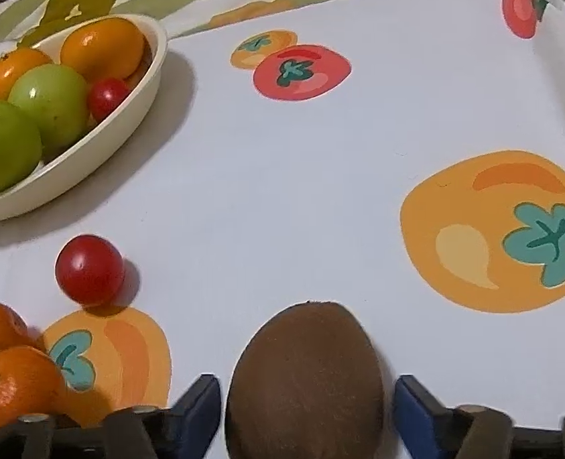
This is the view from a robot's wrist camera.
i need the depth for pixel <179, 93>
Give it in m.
About 0.310 metres

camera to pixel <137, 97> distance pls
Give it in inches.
About 10.2 inches

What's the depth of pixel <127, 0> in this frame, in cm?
About 79.9 centimetres

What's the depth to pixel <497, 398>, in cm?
About 15.1 centimetres

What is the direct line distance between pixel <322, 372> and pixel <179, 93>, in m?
About 0.234 metres

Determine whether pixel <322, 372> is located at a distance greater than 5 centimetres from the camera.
Yes

